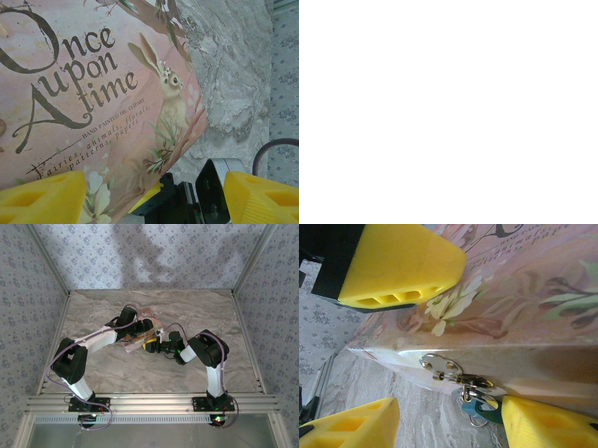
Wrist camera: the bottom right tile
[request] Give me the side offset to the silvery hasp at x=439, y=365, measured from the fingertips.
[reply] 0.5 centimetres left.
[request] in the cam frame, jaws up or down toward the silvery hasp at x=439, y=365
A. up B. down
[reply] A
